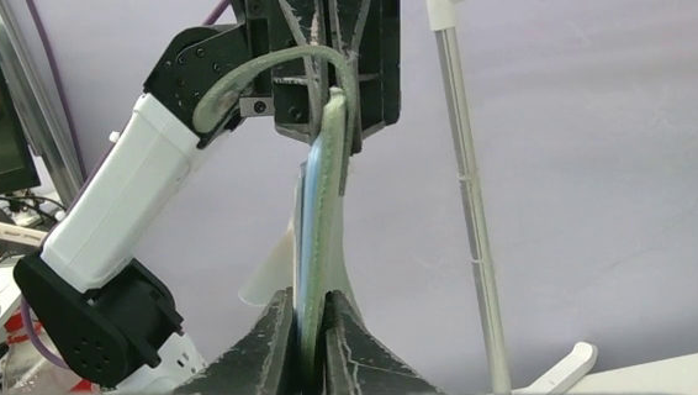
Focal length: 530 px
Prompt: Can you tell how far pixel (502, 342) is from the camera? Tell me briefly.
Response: The z-distance from the camera to pixel (502, 342) is 653 mm.

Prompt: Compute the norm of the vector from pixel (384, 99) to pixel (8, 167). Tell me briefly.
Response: Measured point to point, pixel (384, 99) and pixel (8, 167) are 513 mm apart.

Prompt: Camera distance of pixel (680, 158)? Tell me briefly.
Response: The estimated depth of pixel (680, 158) from the camera is 716 mm.

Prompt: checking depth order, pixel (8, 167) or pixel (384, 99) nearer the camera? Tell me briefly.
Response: In the depth comparison of pixel (8, 167) and pixel (384, 99), the closer one is pixel (384, 99).

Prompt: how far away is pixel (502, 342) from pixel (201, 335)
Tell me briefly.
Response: A string stretched from pixel (201, 335) to pixel (502, 342) would measure 443 mm.

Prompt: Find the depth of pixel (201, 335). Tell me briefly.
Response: The z-distance from the camera to pixel (201, 335) is 800 mm.

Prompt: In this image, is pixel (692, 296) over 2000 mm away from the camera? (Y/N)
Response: N.

